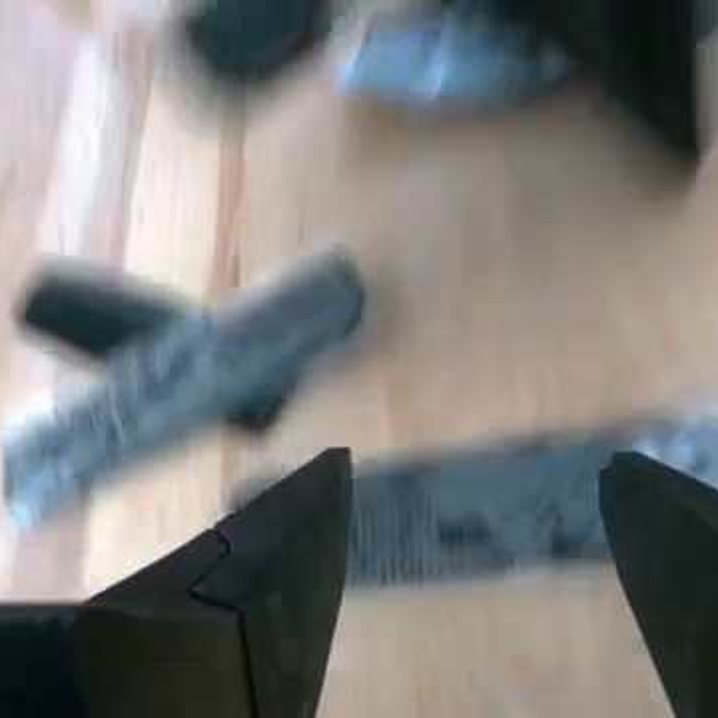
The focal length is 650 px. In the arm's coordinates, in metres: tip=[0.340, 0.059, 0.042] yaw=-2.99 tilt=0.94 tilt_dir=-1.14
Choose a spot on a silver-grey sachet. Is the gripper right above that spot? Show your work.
Silver-grey sachet: at (509, 499)
Where the gripper would land: (531, 543)
Gap right in the picture ≈ -0.004 m
Gap up in the picture ≈ 0.011 m
Picture right, in the arm's axes = (cos(yaw), sin(yaw)) = (cos(-2.99), sin(-2.99)) = (-0.989, -0.151)
Picture up, in the arm's axes = (-sin(yaw), cos(yaw)) = (0.151, -0.989)
Move = gap right · picture right + gap up · picture up = -0.004 · (-0.989, -0.151) + 0.011 · (0.151, -0.989) = (0.006, -0.010) m
Target = tip + move = (0.340, 0.059) + (0.006, -0.010) = (0.346, 0.049) m
Length of the move = √(0.006² + (-0.010)²) = 0.012 m
Lined up (within 0.02 m)? 0.012 < 0.02, so yes
